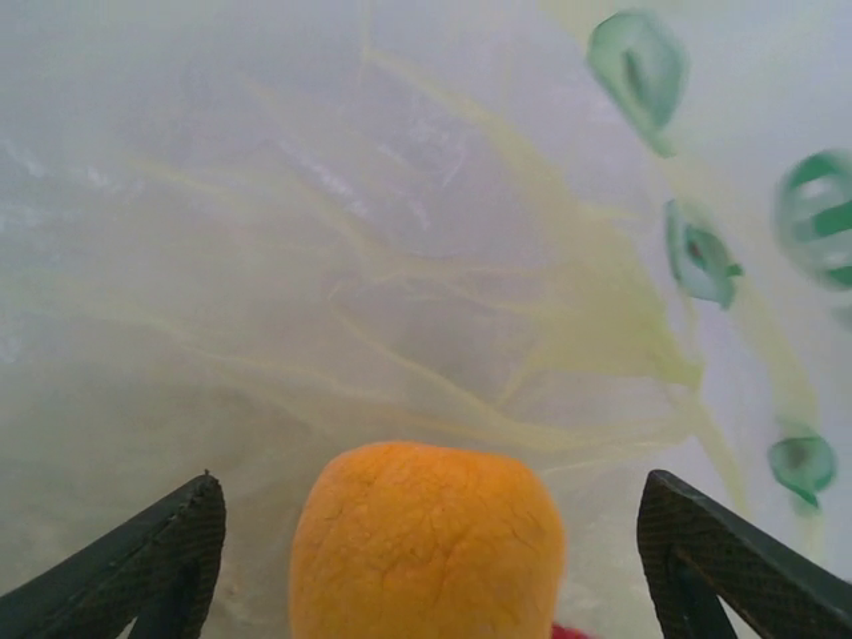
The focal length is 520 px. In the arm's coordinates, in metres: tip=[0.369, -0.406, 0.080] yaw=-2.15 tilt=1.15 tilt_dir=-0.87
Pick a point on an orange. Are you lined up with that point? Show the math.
Orange: pixel (426, 539)
Where the gripper would land if lowered straight down: (334, 540)
Gap right in the image: about 0.020 m
Gap up in the image: about 0.001 m
Image right, in the arm's axes = (cos(yaw), sin(yaw)) = (cos(-2.15), sin(-2.15)) = (-0.547, -0.837)
Image up, in the arm's axes = (-sin(yaw), cos(yaw)) = (0.837, -0.547)
Move = gap right * image right + gap up * image up = 0.020 * (-0.547, -0.837) + 0.001 * (0.837, -0.547) = (-0.010, -0.017) m
Target = tip + move = (0.369, -0.406) + (-0.010, -0.017) = (0.359, -0.423) m
Distance to move = sqrt((-0.010)^2 + (-0.017)^2) = 0.01972 m
Lined up (within 0.02 m)? 0.01972 < 0.02, so yes
